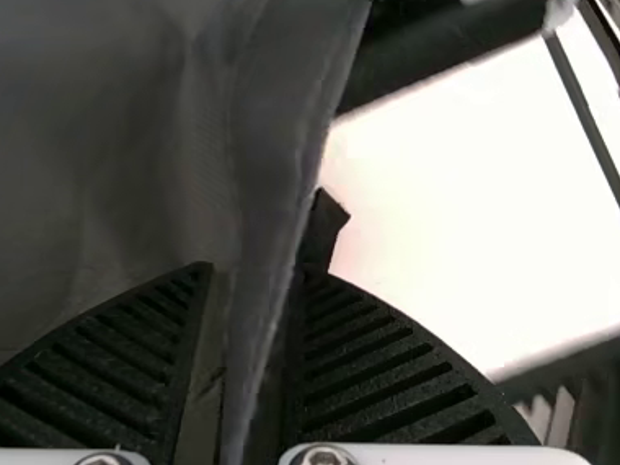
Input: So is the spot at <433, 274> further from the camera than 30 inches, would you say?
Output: nope
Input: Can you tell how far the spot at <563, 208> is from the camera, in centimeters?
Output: 46.4 centimeters
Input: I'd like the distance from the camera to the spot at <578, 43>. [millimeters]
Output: 514 millimeters
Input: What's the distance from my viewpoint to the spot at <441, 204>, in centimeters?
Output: 40.9 centimeters
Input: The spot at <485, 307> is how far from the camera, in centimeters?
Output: 40.9 centimeters
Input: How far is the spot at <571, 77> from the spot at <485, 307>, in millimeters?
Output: 214 millimeters
